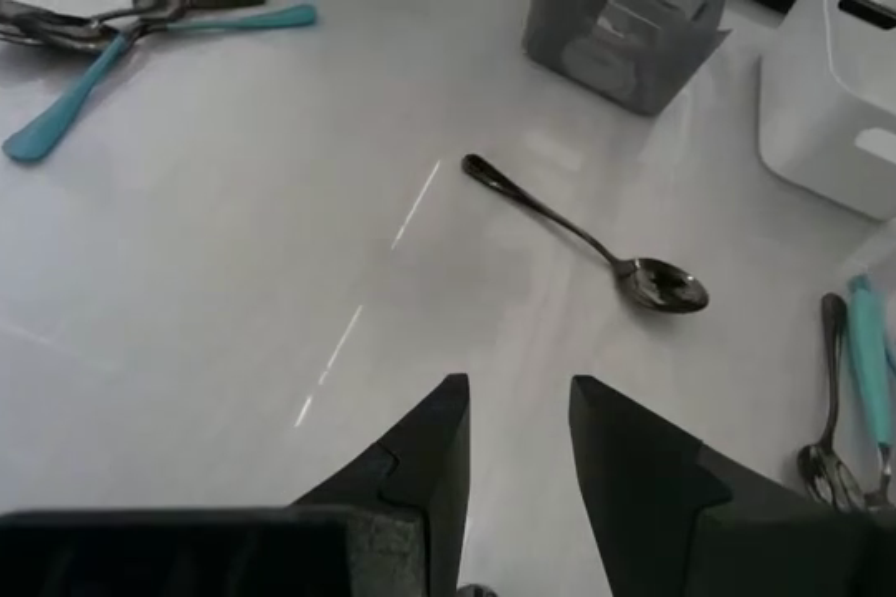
Placing cropped thumbnails of the metal spoon at (662, 289) and the teal-handled spoon at (32, 141) side by side in their original left-to-right order, which would be at the left end, the metal spoon at (662, 289) or the teal-handled spoon at (32, 141)?
the teal-handled spoon
Should a planner that only sees the left half of the picture be able to grasp the teal-handled spoon at (32, 141)?
yes
